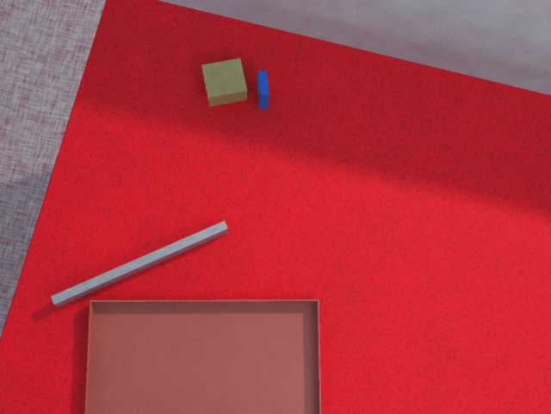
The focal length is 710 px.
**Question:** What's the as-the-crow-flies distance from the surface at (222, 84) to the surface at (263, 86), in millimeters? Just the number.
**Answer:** 52

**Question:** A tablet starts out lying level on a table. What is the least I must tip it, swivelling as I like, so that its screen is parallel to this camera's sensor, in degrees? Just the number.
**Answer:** 12

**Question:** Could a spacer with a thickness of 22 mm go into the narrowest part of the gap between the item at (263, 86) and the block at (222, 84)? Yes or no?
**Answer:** No

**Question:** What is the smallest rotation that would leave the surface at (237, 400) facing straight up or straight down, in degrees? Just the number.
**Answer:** 0

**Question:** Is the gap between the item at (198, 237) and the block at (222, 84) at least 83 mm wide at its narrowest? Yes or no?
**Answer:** Yes

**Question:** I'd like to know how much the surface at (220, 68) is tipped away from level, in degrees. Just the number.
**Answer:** 0

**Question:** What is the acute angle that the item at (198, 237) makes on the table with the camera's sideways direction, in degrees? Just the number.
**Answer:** 24

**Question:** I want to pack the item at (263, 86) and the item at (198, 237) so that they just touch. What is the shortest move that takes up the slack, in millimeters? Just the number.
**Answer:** 145

